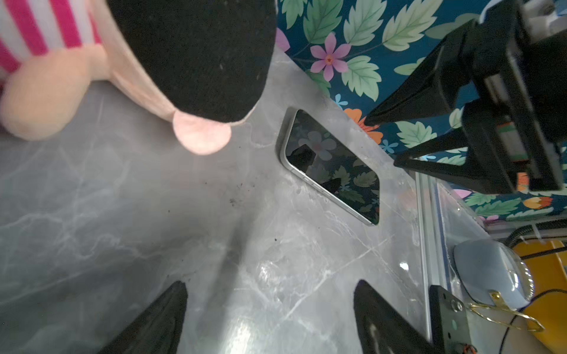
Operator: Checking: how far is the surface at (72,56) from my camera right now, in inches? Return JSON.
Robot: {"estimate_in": 3.3}
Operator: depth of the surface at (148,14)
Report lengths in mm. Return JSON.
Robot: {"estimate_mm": 81}
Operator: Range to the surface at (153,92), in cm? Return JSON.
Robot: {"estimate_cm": 10.1}
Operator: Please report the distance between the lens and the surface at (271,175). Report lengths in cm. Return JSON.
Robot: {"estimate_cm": 18.0}
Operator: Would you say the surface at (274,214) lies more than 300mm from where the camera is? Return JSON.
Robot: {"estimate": false}
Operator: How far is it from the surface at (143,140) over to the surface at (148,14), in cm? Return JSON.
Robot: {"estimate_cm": 7.3}
